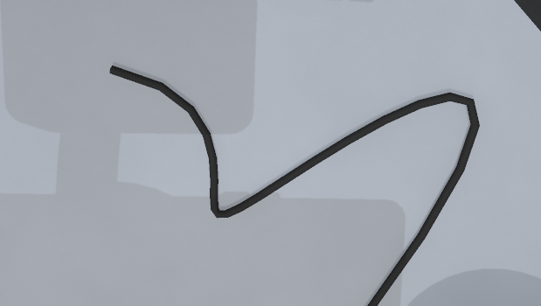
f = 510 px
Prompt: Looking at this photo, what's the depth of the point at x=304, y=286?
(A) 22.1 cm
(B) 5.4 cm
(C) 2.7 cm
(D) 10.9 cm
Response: A

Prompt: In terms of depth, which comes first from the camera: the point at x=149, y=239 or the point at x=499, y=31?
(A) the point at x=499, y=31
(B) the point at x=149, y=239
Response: A

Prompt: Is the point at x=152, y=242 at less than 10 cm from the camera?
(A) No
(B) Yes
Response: A

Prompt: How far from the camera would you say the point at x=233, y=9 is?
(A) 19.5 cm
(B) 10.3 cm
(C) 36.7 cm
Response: A

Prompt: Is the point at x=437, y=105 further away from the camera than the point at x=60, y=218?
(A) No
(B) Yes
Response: A

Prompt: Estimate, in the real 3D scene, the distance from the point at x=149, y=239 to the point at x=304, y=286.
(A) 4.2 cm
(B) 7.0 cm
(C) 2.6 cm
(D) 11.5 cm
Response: B

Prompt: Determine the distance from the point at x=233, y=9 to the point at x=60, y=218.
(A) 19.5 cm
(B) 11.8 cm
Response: B

